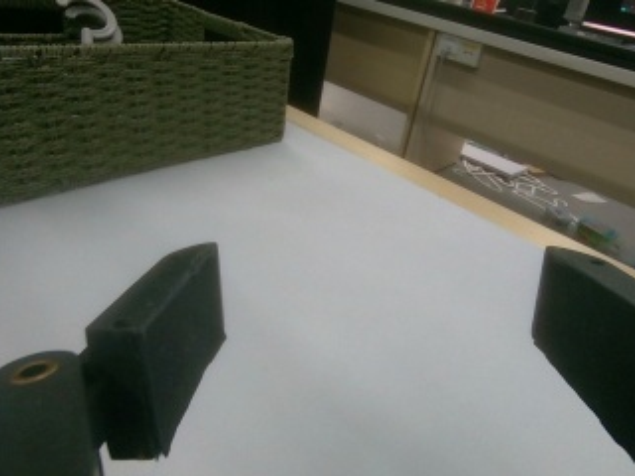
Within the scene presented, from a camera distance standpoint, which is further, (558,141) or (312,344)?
(558,141)

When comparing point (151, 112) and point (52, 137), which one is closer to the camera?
point (52, 137)

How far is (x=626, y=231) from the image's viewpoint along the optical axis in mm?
2003

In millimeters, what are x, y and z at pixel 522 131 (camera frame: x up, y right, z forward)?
(410, 793, 1620)

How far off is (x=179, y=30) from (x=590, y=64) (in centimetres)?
127.9

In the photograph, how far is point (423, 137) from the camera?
202.7 cm

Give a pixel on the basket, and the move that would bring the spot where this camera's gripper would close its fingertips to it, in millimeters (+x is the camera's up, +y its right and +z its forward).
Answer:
[98,90], offset (132, -200, 262)

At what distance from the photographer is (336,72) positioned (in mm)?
2117

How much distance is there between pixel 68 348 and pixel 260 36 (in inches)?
16.35

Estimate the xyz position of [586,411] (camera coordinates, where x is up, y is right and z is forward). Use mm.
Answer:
(-111, 172, 266)

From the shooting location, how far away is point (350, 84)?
208.1cm

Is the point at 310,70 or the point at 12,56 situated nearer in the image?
the point at 12,56

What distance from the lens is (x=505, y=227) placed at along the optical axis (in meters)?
0.499

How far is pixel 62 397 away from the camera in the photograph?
5.7 cm

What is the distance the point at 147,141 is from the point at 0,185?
125 millimetres

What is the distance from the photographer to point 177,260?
0.089 metres

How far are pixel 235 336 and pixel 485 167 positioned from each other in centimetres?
242.5

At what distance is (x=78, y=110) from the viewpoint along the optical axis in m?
0.370
